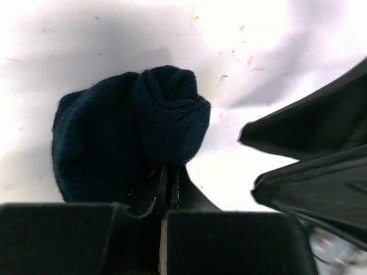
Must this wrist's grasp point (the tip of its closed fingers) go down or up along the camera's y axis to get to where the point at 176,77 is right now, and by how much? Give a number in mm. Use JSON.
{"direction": "up", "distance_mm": 51}

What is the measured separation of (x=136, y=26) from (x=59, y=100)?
0.189 ft

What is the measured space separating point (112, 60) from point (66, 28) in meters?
0.026

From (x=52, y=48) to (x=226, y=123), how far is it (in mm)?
136

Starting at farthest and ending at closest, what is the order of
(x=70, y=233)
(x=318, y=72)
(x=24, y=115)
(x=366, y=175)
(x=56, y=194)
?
(x=318, y=72) > (x=56, y=194) > (x=24, y=115) > (x=366, y=175) > (x=70, y=233)

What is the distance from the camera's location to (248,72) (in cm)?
18.9

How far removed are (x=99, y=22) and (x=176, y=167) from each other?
3.41 inches

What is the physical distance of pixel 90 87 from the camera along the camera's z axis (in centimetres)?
11.9

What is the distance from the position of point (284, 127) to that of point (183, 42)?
0.084 metres

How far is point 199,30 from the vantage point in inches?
5.86

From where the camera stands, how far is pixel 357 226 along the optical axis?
0.098 metres

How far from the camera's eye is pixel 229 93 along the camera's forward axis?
18.3 cm

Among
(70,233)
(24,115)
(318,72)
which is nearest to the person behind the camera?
(70,233)

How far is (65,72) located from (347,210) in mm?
145

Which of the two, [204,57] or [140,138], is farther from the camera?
[204,57]

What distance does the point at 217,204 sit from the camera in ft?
0.730

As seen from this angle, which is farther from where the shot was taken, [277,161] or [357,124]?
[277,161]

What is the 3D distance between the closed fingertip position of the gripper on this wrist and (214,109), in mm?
60

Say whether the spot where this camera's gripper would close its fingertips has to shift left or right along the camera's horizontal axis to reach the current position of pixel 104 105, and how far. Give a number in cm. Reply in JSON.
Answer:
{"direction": "left", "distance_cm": 3.4}

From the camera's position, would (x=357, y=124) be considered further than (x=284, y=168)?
Yes

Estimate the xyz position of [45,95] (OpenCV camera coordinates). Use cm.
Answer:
(-6.8, -2.1, 11.0)

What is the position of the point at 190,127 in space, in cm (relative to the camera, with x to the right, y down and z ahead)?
(0.4, -0.6, 12.3)

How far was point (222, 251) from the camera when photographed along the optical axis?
0.030 meters

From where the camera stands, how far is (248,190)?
0.249m

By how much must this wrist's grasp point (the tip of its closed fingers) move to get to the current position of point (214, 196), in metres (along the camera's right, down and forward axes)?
(0.036, 0.038, 0.066)

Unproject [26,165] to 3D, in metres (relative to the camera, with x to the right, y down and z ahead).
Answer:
(-0.080, 0.014, 0.114)

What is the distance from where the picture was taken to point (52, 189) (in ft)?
0.411
